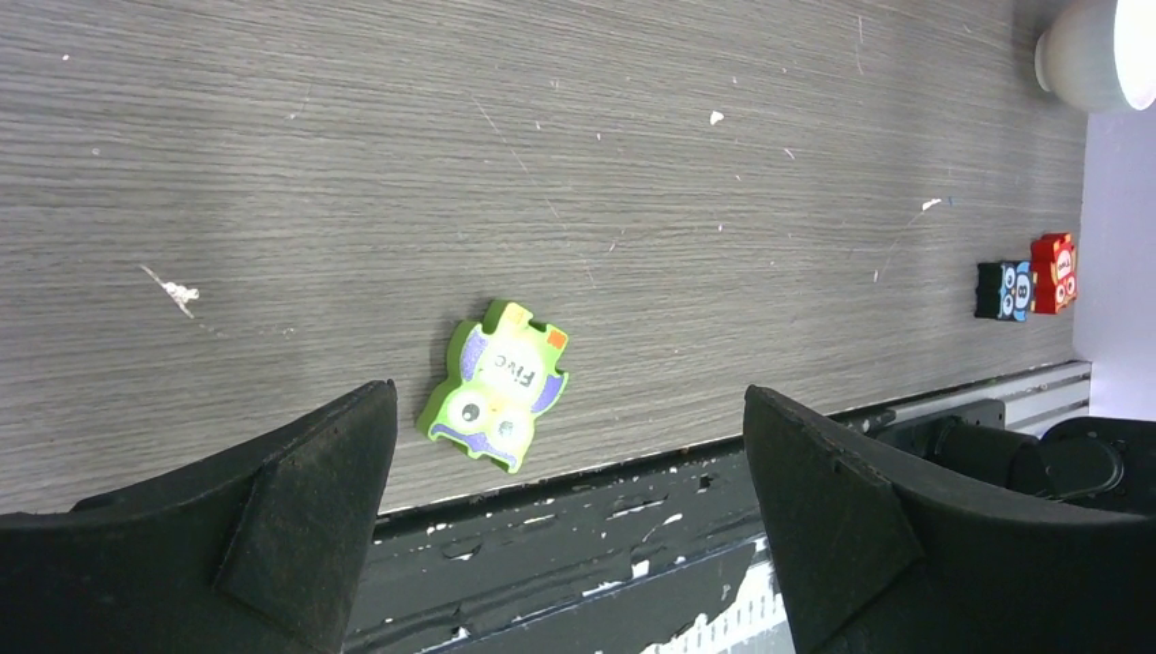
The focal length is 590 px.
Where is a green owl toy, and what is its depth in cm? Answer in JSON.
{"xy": [503, 387], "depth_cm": 26.2}
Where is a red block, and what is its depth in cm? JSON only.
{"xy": [1053, 251], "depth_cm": 53.8}
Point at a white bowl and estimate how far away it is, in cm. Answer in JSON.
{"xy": [1098, 47], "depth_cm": 46.8}
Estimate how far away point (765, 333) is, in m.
0.373
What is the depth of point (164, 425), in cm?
21.4
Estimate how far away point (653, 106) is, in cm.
31.5
